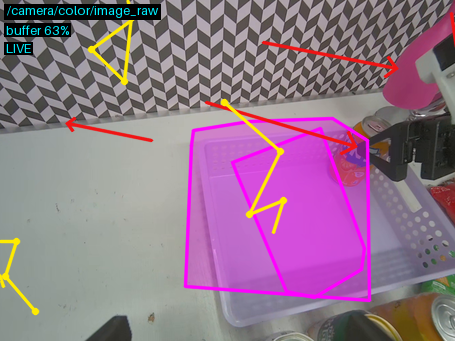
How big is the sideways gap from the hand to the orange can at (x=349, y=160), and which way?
It comes to 8.5 in to the right.
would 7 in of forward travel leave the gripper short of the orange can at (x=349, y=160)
yes
